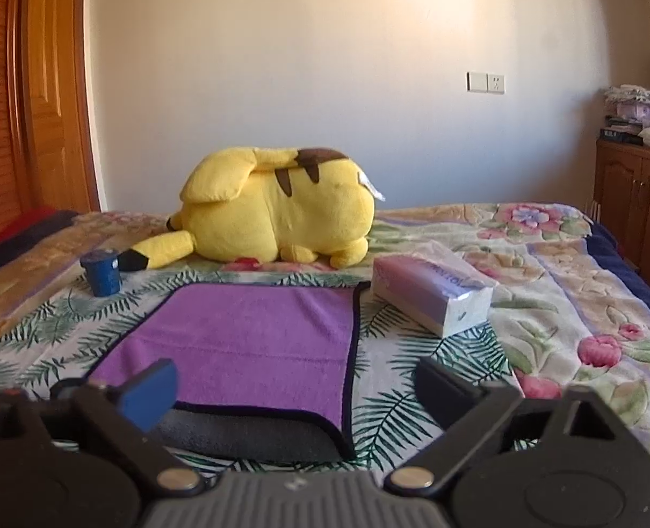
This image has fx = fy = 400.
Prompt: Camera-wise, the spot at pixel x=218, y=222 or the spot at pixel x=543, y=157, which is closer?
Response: The spot at pixel x=218, y=222

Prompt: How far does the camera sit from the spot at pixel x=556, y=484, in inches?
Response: Roughly 1.9 inches

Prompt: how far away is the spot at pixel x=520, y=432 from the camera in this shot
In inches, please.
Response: Roughly 3.0 inches

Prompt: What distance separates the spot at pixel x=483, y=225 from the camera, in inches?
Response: Roughly 35.5 inches

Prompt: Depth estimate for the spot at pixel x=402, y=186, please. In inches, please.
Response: Roughly 66.4 inches

